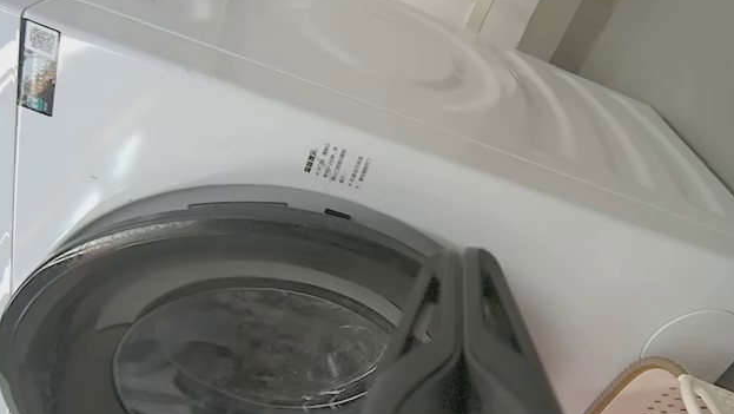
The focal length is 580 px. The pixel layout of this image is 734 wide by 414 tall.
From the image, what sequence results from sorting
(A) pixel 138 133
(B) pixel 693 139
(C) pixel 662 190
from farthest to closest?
(B) pixel 693 139 > (C) pixel 662 190 > (A) pixel 138 133

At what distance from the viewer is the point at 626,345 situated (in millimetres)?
545

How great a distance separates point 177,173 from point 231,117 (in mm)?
67

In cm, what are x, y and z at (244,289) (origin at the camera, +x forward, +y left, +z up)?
(52.9, 10.8, -7.4)

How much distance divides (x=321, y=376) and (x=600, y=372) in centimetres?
30.2

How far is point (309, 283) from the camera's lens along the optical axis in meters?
0.505

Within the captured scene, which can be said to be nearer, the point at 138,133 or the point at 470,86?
the point at 138,133

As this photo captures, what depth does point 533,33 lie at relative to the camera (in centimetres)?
134.3

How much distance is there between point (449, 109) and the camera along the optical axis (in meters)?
0.539

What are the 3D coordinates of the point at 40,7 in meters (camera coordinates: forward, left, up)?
(0.422, 0.221, 0.135)

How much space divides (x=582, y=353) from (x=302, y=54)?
38.7 centimetres

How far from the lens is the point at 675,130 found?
2.713 feet

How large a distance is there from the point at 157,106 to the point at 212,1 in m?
0.151

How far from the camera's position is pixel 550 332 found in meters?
0.536

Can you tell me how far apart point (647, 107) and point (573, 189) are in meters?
0.515

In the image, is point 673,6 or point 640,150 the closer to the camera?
point 640,150

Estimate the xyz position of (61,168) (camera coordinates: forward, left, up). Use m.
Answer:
(0.468, 0.230, 0.029)

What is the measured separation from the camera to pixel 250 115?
0.438 meters

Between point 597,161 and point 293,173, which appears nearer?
point 293,173

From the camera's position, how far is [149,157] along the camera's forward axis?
1.507 ft

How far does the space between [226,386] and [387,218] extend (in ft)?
1.023

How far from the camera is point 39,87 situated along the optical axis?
43.6cm

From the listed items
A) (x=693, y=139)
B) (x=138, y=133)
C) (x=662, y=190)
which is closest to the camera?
(x=138, y=133)
